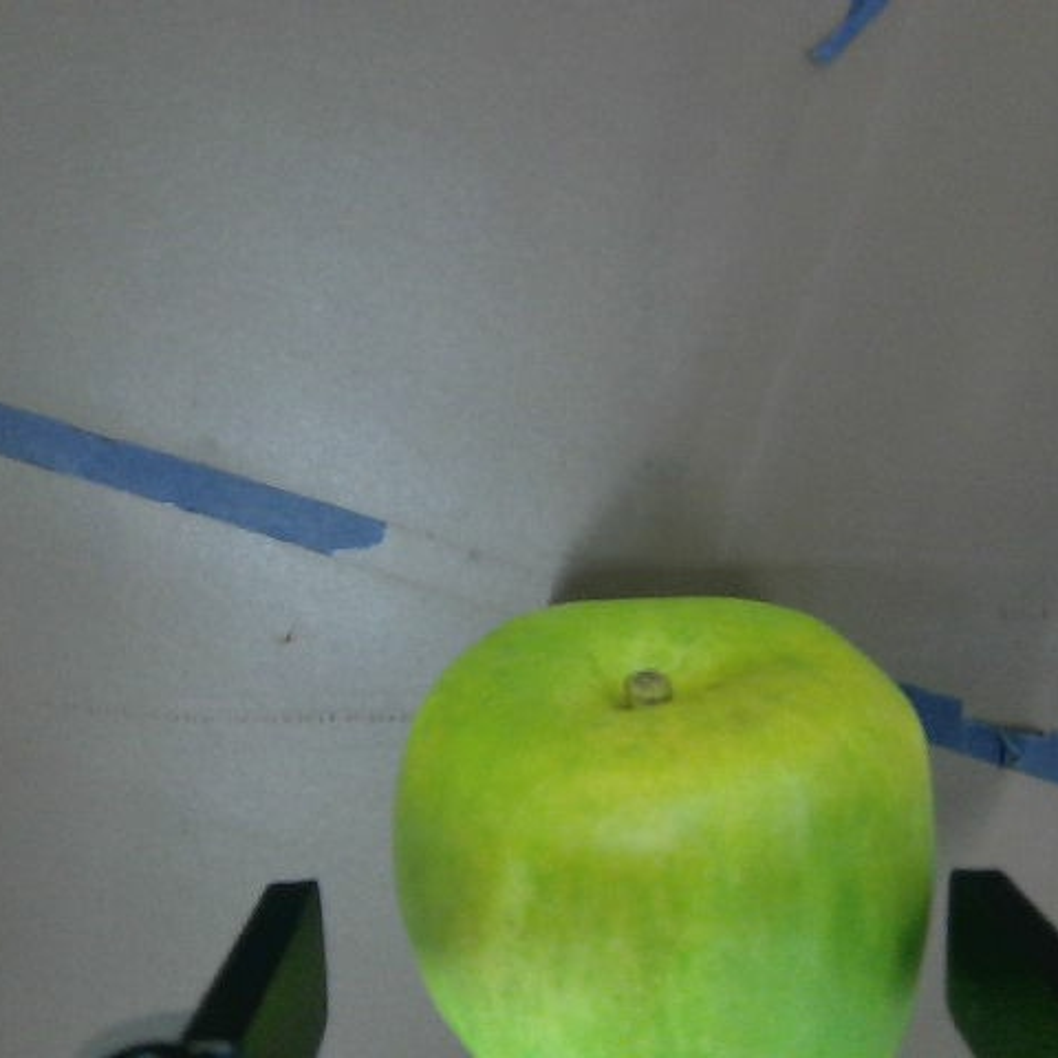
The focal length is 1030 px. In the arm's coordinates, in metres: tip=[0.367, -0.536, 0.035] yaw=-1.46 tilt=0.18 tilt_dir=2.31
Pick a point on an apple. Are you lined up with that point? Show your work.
Apple: at (664, 843)
Going straight down, the gripper lands at: (643, 783)
Gap right in the image ~ 0.007 m
Gap up in the image ~ 0.027 m, ignoring height (the point only appears below the landing spot because of the viewpoint)
Image right, in the arm's axes = (cos(yaw), sin(yaw)) = (cos(-1.46), sin(-1.46)) = (0.111, -0.994)
Image up, in the arm's axes = (-sin(yaw), cos(yaw)) = (0.994, 0.111)
Move = gap right * image right + gap up * image up = 0.007 * (0.111, -0.994) + 0.027 * (0.994, 0.111) = (0.028, -0.004) m
Target = tip + move = (0.367, -0.536) + (0.028, -0.004) = (0.395, -0.540) m
Length of the move = sqrt(0.028**2 + (-0.004)**2) = 0.028 m
Lined up (within 0.02 m)? 0.028 >= 0.02, so no
